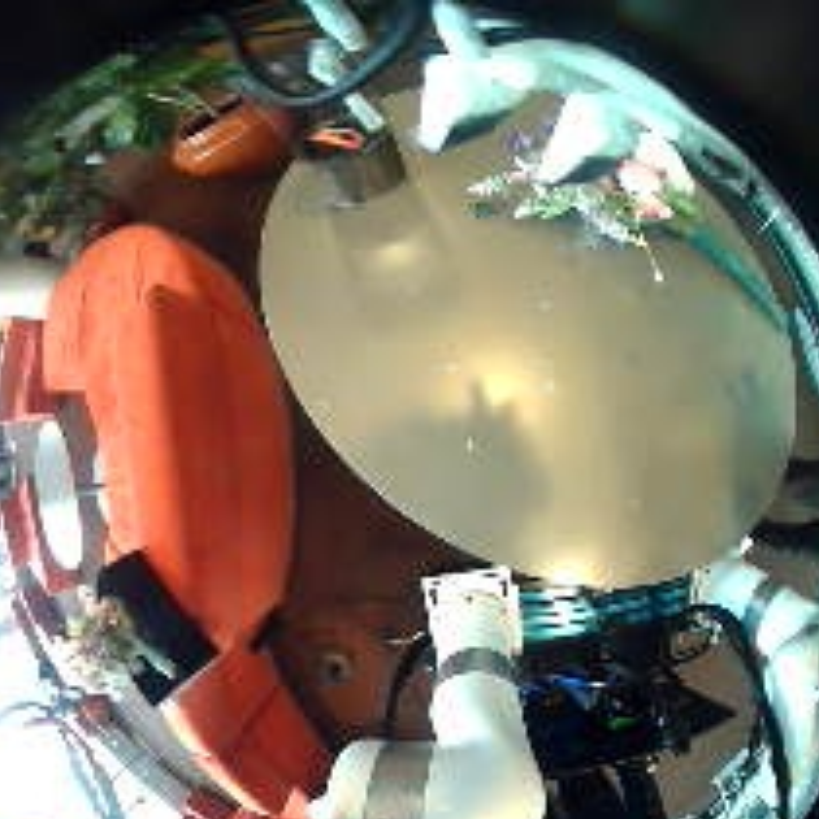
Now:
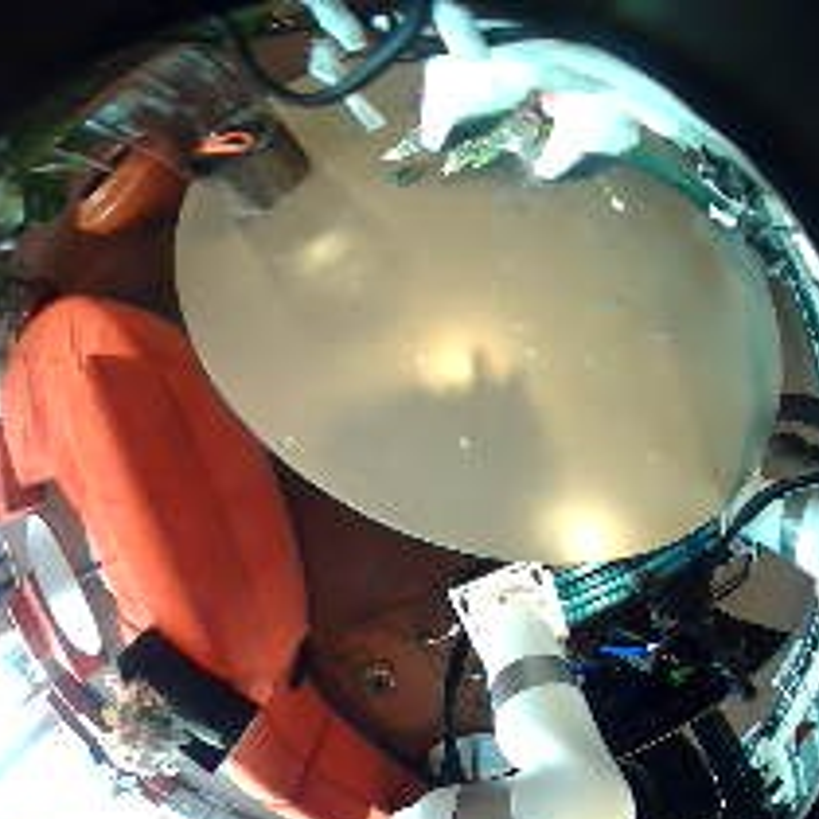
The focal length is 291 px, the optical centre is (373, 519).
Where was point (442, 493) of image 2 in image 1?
[440, 485]
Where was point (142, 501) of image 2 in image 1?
[167, 430]
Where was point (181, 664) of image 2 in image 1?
[156, 592]
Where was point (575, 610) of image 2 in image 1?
[533, 629]
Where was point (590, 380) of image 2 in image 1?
[592, 423]
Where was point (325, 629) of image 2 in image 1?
[298, 604]
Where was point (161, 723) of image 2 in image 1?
[121, 645]
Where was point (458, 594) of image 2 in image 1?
[430, 583]
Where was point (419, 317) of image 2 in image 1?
[460, 333]
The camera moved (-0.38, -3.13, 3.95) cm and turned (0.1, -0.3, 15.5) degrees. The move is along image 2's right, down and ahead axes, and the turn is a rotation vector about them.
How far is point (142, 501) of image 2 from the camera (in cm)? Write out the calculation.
Same point in image 1: (167, 430)
Lens distortion: too large to triangulate
Depth ≈ 54.6 cm
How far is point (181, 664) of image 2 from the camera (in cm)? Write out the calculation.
Same point in image 1: (156, 592)
Lens distortion: too large to triangulate
Depth ≈ 61.5 cm
